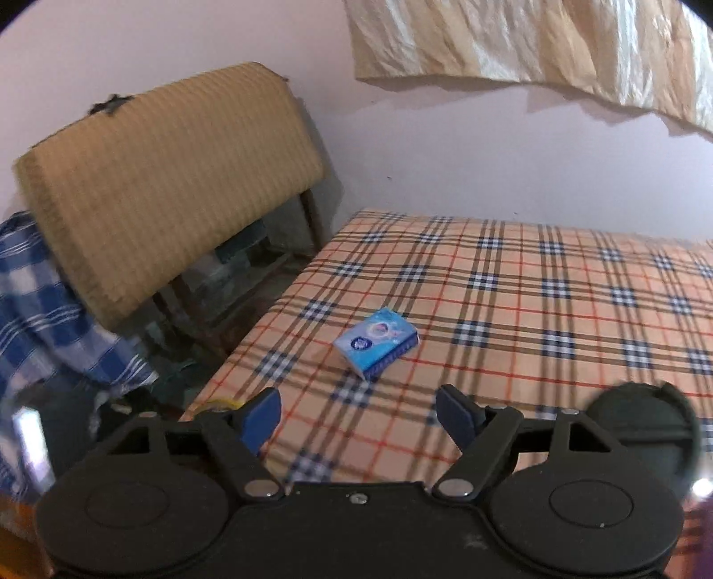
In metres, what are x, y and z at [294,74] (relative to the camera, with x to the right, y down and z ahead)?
(-0.210, -0.770, 0.853)

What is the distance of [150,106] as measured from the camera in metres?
0.517

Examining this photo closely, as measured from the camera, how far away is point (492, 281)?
39.4 centimetres

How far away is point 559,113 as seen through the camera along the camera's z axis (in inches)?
24.51

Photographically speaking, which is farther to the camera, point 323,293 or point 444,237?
point 444,237

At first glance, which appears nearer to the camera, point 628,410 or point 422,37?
point 628,410

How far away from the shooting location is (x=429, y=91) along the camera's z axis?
0.747 metres

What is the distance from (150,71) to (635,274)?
1769 mm

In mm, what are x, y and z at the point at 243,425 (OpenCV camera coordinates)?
(-35, 34, 92)

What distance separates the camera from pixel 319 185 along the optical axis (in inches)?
43.91

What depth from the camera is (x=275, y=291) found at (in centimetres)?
126.0

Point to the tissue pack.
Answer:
[377, 341]

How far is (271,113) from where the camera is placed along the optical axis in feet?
2.395

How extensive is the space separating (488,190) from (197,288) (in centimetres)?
116.6

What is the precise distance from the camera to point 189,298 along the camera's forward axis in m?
0.757

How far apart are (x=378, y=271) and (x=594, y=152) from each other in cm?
71.6

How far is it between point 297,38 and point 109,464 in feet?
3.734

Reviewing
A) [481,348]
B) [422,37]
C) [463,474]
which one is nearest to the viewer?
[463,474]
